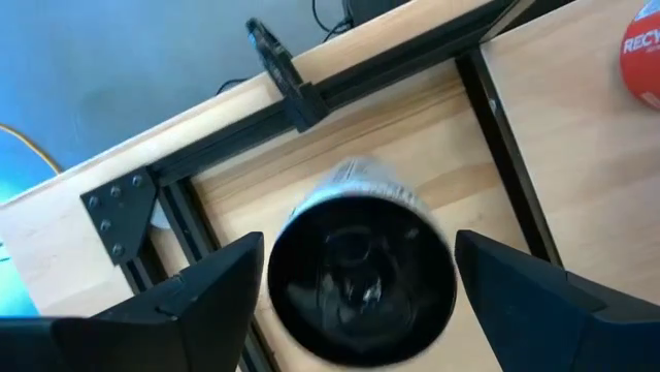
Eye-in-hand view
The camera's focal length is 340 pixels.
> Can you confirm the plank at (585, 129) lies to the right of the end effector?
Yes
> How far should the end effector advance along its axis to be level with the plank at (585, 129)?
12 centimetres
